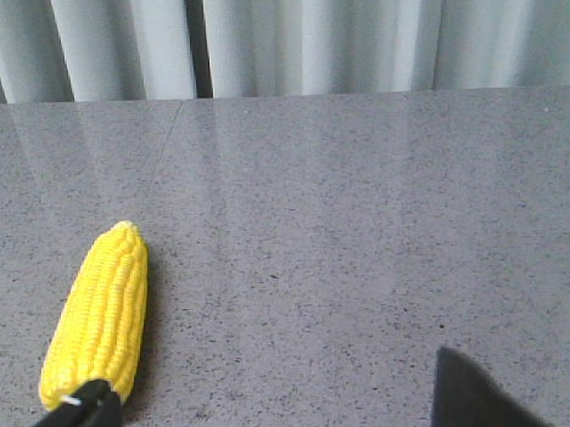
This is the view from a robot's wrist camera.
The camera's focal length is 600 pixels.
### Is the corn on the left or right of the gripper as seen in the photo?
left

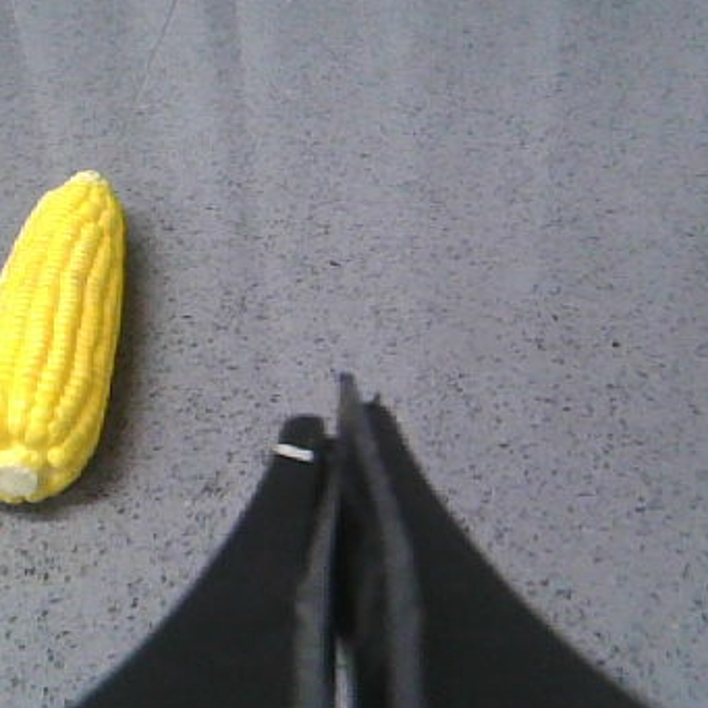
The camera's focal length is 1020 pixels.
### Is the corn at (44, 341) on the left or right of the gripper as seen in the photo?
left

